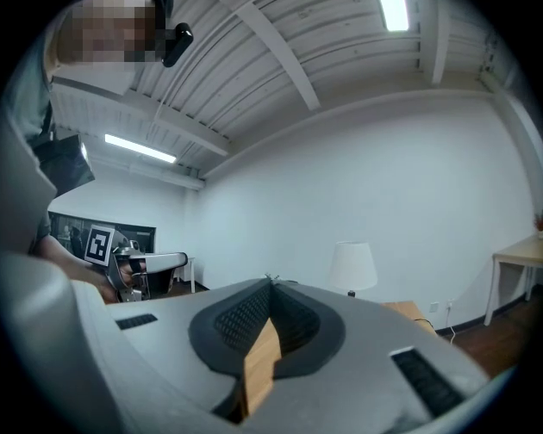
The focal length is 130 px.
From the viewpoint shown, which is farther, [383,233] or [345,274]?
[383,233]

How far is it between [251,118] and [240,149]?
0.507 metres

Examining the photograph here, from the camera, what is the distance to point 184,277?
2470mm

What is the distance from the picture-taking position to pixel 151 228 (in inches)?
92.16

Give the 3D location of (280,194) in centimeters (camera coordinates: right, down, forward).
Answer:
(10.8, -27.1, 153.2)

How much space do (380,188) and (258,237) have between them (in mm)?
1433

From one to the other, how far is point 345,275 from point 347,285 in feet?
0.123

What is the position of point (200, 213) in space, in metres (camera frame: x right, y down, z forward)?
(-1.564, -0.078, 2.665)

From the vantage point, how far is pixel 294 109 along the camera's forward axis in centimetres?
139.6

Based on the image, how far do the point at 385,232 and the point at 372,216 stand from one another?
0.583 ft

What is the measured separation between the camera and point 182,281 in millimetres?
2560

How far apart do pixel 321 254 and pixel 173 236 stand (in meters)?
3.191

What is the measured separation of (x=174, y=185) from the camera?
280.7 cm

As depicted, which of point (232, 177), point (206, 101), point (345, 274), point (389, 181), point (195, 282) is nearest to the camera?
point (345, 274)

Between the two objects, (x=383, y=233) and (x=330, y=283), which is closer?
(x=330, y=283)

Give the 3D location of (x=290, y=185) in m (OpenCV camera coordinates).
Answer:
(0.222, -0.359, 1.459)

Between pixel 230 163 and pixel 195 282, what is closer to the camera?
pixel 230 163

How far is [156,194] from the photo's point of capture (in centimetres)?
243.6

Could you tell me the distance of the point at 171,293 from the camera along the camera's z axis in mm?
1935

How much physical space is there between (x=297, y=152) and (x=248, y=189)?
0.850 metres

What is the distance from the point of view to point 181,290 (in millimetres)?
2113

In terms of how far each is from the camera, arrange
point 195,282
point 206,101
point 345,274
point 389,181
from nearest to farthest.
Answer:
point 345,274 < point 389,181 < point 206,101 < point 195,282

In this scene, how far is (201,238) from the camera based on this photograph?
2.537 metres
